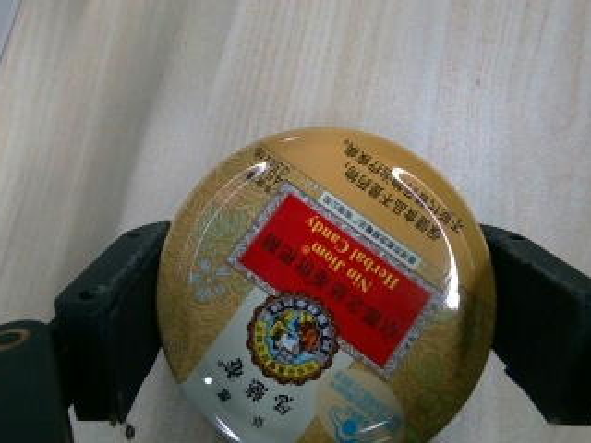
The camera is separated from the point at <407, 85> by 116 mm.
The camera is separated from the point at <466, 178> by 112 mm.
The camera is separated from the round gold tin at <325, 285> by 84 mm.
